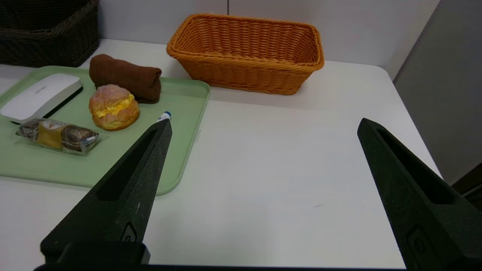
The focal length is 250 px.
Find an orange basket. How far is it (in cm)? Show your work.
Position in the image: (238, 65)
Edge pixels: (167, 46), (324, 62)
Size in pixels = sqrt((324 - 167)**2 + (62 - 46)**2) = 158 px
Actual size ~ 28.5 cm
Distance from the camera = focal length * actual size / size in pixels = 250 * 28.5 / 158 = 45.1 cm
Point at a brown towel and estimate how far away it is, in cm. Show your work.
Position in the image: (111, 70)
Edge pixels: (89, 70), (160, 88)
Size in pixels = sqrt((160 - 89)**2 + (88 - 70)**2) = 73 px
Actual size ~ 12.8 cm
Distance from the camera = focal length * actual size / size in pixels = 250 * 12.8 / 73 = 43.8 cm
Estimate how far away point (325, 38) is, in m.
0.581
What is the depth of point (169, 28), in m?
0.600
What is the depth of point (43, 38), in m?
0.456
